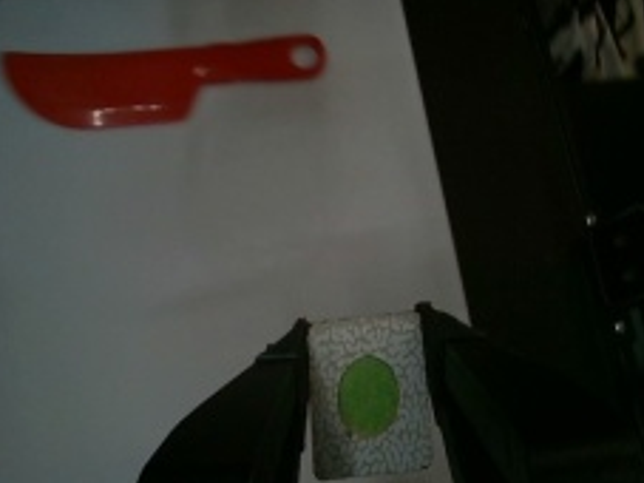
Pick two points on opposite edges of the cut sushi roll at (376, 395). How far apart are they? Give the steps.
Actual size ~ 3.1 cm
Edges: (314, 401), (427, 391)
Size in the image = sqrt((427 - 314)**2 + (401 - 391)**2) = 113 px
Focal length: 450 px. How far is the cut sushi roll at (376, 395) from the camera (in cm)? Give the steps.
Depth = focal length * actual size / size in the image = 450 * 3.1 / 113 = 12.3 cm
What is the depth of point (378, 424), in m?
0.121
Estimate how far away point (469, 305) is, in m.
0.282
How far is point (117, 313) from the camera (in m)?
0.247
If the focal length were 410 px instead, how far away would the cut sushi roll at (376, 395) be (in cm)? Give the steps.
Depth = focal length * actual size / size in the image = 410 * 3.1 / 113 = 11.2 cm
